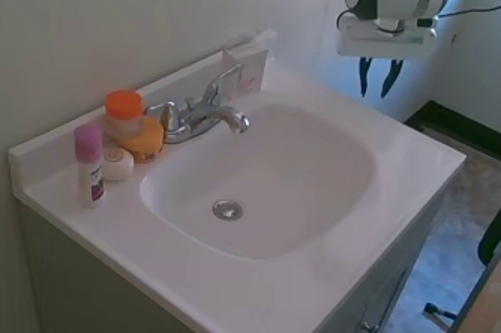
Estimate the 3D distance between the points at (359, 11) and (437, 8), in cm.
13.8
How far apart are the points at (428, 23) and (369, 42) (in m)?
0.116
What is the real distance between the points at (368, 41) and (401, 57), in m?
0.080
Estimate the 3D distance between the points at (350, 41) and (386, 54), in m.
0.081
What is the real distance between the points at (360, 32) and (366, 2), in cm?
19.1
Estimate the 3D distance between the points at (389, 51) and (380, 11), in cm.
20.5
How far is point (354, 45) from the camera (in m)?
1.191
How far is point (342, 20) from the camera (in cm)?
116.9
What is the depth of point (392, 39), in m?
1.182
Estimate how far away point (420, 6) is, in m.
1.010
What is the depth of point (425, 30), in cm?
115.4
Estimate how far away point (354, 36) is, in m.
1.180
